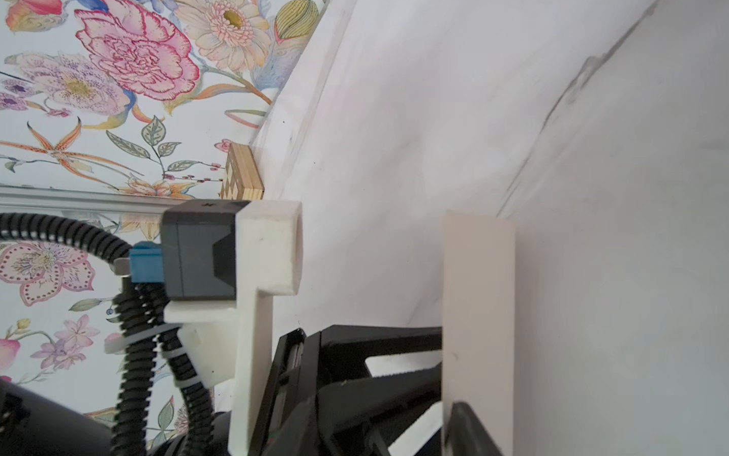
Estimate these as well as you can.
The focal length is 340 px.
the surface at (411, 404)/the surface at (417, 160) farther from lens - The surface at (417, 160)
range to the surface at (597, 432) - 129 millimeters
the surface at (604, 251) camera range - 130 millimeters
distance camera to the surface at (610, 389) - 126 millimeters
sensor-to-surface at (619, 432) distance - 123 millimeters
